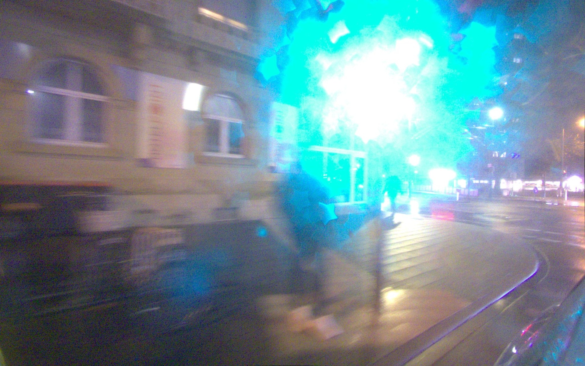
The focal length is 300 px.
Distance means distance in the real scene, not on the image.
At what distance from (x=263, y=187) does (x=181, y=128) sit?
3021 mm

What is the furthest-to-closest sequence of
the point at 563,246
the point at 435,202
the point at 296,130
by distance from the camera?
the point at 435,202
the point at 296,130
the point at 563,246

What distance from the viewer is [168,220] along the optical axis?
303 inches

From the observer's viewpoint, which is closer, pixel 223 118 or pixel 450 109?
pixel 223 118

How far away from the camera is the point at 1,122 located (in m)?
5.70

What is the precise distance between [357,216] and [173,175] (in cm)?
658

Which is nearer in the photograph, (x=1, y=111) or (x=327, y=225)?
(x=1, y=111)

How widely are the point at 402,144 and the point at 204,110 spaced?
7499 centimetres

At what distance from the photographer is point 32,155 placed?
236 inches

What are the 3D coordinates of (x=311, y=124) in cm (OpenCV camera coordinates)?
(80, -186, 1070)

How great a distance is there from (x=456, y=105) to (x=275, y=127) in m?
69.4

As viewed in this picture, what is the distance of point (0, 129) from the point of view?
572cm

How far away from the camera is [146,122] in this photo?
730 cm

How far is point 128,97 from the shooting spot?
708cm

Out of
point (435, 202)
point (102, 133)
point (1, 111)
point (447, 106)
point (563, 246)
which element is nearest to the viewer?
point (1, 111)

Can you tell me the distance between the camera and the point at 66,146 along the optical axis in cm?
628

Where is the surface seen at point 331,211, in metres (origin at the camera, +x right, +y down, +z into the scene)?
(1.63, 1.18, 11.43)

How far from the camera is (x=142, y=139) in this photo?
7.24 meters

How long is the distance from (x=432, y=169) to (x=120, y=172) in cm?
6858

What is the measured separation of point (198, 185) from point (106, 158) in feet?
7.35

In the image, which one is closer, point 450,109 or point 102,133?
point 102,133

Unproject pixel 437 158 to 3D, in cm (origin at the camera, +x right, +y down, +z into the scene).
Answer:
(3223, -430, 6542)

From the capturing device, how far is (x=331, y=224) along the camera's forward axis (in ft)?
29.7
